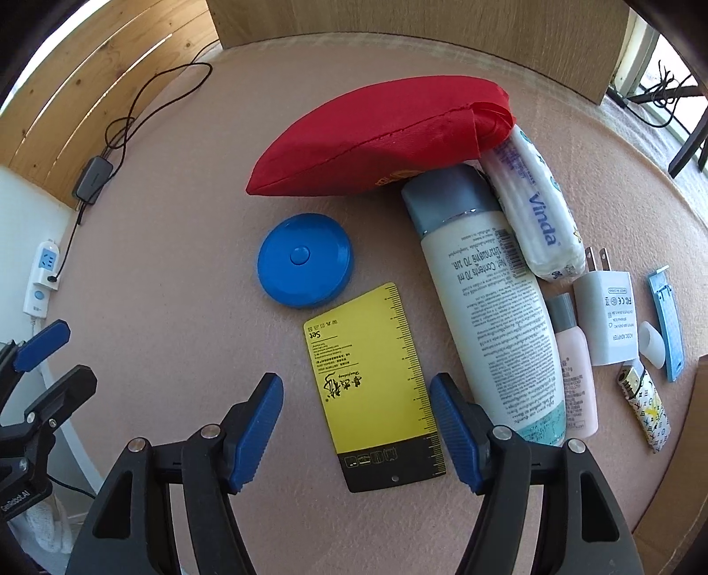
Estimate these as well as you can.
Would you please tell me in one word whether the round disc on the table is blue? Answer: Yes
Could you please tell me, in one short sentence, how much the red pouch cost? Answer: Sorry, I can't tell the pouch's price from the photo.
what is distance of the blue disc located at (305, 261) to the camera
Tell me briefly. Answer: Roughly 5.1 inches from the viewpoint.
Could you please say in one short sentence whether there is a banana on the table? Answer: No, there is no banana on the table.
